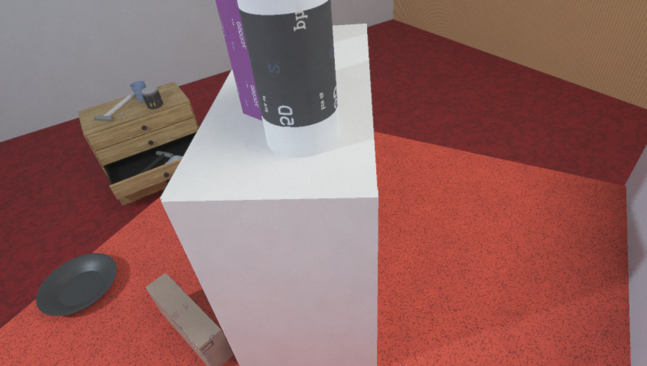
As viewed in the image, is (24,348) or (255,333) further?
(24,348)

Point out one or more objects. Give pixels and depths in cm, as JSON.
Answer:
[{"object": "box", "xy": [190, 321], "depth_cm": 61.2}, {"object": "plate", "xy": [76, 284], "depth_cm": 78.5}]

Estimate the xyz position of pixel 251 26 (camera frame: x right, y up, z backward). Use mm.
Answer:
(-66, 143, -358)

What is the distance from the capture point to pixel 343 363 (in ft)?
1.993

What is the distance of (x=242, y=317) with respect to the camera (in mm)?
538

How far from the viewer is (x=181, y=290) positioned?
658 millimetres

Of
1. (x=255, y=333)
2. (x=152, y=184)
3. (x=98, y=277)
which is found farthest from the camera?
(x=152, y=184)

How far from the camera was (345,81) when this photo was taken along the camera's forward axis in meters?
0.575

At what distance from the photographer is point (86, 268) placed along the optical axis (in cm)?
81.3

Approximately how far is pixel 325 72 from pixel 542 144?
2467 mm

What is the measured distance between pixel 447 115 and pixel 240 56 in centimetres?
254.9

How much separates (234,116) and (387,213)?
1.513ft

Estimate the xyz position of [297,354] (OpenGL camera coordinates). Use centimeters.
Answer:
(-3.9, -26.2, -59.9)

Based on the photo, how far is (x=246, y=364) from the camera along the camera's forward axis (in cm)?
63.1

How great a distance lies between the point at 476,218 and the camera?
837 mm

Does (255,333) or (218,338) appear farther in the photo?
(218,338)

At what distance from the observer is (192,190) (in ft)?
1.352

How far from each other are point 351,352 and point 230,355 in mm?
206
